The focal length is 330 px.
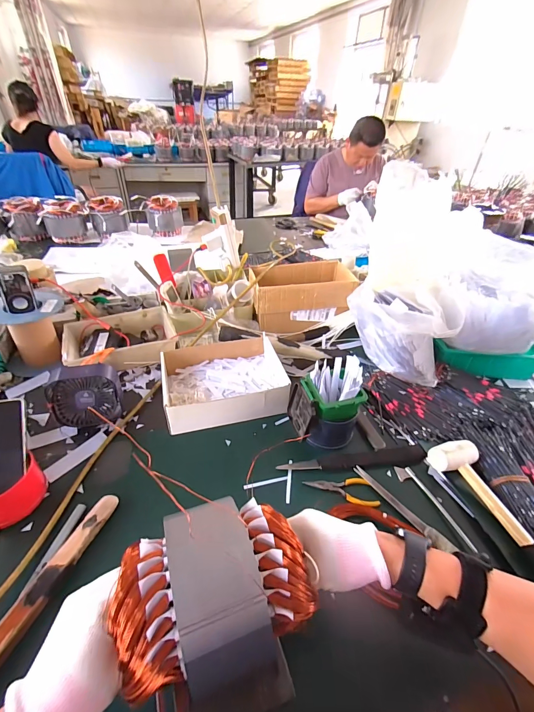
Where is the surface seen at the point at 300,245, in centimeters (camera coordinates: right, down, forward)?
(15.3, -50.2, 149.8)

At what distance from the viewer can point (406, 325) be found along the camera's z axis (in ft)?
2.201

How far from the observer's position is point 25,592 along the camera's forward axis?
1.352 feet

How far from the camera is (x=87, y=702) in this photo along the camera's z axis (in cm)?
25.8

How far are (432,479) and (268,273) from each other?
0.653 m

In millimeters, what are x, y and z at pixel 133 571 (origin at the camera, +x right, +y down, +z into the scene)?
(-118, 191, 291)

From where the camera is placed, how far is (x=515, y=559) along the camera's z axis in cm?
47.5

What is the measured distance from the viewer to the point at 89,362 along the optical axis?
2.305 ft

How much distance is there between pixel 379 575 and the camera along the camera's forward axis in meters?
0.320

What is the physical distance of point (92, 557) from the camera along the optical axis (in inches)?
18.14

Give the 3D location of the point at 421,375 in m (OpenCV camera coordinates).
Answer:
(0.340, 0.042, 0.723)

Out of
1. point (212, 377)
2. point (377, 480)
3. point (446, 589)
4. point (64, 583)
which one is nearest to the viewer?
point (446, 589)

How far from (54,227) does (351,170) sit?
5.612 feet

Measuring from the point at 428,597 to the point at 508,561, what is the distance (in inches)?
10.31

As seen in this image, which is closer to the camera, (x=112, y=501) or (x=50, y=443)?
(x=112, y=501)

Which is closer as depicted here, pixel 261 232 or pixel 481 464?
pixel 481 464

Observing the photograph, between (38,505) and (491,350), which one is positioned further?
(491,350)

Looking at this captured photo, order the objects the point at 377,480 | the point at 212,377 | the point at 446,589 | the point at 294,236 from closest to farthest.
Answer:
the point at 446,589
the point at 377,480
the point at 212,377
the point at 294,236

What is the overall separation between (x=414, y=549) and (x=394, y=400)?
40.6cm

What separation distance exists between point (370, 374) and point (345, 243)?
2.860 ft

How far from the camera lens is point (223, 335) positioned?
2.525 ft

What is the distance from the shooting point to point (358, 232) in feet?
4.562

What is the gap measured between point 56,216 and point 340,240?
118.9 cm
